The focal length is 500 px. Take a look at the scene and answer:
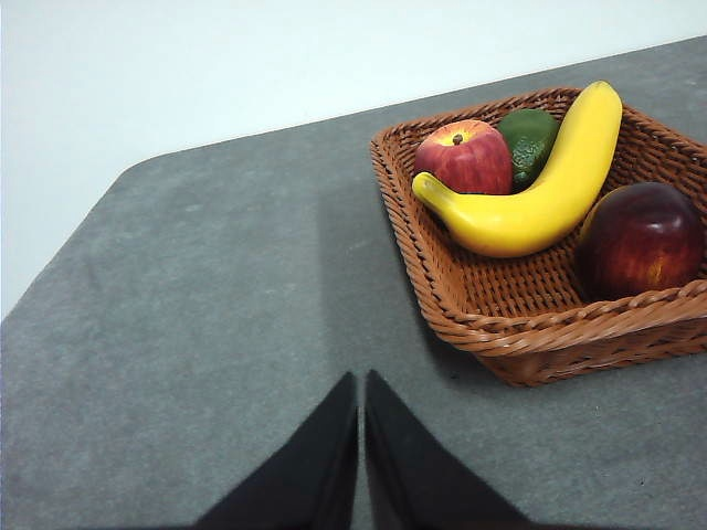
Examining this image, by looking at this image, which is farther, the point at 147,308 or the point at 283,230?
the point at 283,230

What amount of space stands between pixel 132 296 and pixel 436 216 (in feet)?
0.841

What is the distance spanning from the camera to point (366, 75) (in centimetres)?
67.6

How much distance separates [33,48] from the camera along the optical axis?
60.9 cm

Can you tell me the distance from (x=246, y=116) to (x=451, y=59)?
11.30 inches

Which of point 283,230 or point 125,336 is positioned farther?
point 283,230

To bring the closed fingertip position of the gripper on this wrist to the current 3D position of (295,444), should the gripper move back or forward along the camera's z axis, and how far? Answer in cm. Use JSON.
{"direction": "back", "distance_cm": 3.5}

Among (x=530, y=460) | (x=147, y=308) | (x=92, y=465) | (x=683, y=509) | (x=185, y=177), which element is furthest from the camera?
(x=185, y=177)

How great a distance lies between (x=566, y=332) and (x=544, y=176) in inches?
6.39

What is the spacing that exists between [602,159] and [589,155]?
0.033 ft

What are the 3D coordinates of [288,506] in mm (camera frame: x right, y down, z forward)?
(-10, 34, 71)

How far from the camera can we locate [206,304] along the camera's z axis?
378 mm

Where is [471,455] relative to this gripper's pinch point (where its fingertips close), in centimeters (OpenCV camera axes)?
(4.9, 5.8, 10.9)

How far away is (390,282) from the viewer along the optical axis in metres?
0.357

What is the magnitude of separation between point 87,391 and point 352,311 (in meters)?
0.175

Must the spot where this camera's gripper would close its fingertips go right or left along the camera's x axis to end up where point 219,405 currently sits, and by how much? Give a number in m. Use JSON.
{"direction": "left", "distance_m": 0.083}

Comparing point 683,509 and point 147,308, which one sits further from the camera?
point 147,308

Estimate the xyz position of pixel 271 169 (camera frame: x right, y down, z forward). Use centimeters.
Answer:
(-10.6, -11.3, 58.8)

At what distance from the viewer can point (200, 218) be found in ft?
1.672

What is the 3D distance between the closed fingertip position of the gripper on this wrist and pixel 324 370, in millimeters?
177

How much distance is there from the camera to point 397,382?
27.7 cm

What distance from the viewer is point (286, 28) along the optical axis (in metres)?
0.632

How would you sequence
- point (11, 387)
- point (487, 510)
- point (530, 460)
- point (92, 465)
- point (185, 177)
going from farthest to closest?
point (185, 177)
point (11, 387)
point (92, 465)
point (530, 460)
point (487, 510)

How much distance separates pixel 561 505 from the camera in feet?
0.676

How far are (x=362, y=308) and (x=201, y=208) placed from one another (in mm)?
270

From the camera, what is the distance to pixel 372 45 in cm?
65.6

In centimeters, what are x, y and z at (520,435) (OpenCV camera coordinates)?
(7.4, 8.0, 23.6)
